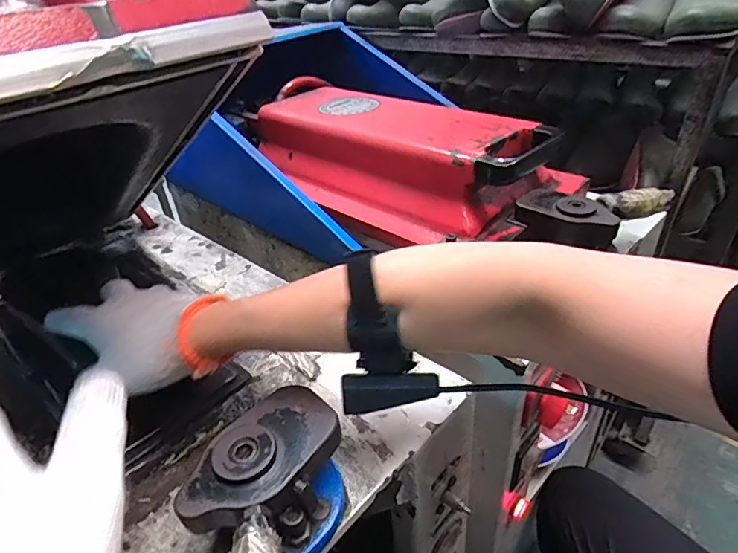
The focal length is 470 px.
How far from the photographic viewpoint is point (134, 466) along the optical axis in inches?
15.24

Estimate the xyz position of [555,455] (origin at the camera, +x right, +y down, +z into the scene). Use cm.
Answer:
(28.2, 27.1, 71.5)

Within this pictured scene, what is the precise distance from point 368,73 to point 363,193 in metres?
0.405

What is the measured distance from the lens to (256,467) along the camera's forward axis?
29.9 centimetres

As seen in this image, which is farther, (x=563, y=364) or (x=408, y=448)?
(x=408, y=448)

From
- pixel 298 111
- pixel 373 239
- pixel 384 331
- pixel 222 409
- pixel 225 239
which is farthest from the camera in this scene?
pixel 225 239

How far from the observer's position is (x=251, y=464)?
0.300 m

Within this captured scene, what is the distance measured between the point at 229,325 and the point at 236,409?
0.436ft

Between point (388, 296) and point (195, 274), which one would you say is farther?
point (195, 274)

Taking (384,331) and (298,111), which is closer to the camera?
(384,331)

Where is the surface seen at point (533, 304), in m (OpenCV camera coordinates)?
(0.097, 0.017, 0.280)

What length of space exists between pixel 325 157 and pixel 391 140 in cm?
14.0

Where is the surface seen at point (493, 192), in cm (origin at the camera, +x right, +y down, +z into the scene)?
(15.4, -10.3, 58.4)

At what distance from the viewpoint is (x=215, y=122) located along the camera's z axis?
25.87 inches

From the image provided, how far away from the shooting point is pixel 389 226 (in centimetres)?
59.5

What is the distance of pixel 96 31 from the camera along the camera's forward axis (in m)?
0.246

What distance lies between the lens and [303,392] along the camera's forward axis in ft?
1.161

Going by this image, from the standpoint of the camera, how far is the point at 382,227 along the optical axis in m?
0.601

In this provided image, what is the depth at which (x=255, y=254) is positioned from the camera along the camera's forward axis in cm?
75.7

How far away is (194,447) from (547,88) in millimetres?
982

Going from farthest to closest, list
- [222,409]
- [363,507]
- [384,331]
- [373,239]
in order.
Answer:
[373,239], [222,409], [363,507], [384,331]

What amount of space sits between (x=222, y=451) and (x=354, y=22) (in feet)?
2.899

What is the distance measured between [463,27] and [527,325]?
69.1 cm
